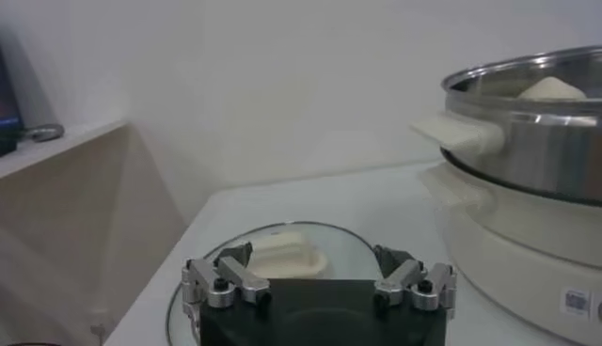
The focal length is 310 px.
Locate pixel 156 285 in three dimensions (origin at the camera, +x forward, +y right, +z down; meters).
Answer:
(0.459, -0.215, 0.159)

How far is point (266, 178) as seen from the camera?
0.726 m

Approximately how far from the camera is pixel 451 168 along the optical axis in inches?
12.30

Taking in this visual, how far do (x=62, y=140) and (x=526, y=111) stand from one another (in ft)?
2.325

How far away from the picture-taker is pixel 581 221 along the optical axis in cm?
21.8

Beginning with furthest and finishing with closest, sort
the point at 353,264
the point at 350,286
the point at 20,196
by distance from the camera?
the point at 20,196 → the point at 353,264 → the point at 350,286

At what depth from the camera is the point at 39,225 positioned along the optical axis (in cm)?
85.2

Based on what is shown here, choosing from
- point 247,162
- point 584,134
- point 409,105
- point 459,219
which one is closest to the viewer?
point 584,134

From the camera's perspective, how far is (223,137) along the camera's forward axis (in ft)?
2.308

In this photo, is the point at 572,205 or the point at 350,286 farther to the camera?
the point at 572,205

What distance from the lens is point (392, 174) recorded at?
65.4 centimetres

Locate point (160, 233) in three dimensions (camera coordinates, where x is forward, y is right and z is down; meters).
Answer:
(0.820, -0.373, 0.147)

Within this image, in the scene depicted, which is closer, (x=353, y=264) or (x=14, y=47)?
(x=353, y=264)

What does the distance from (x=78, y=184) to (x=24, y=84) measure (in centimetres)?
25.6

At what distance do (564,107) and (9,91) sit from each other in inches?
38.00

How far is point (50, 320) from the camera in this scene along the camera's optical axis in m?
0.985

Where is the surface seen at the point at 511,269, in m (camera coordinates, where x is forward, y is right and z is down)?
(0.277, 0.190, 0.082)

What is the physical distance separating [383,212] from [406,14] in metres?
0.373

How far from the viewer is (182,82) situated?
669 mm

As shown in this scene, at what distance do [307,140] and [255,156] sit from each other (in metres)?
0.125

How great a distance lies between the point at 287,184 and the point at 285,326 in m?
0.565

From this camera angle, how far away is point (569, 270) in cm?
23.9

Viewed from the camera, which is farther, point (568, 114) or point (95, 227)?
point (95, 227)
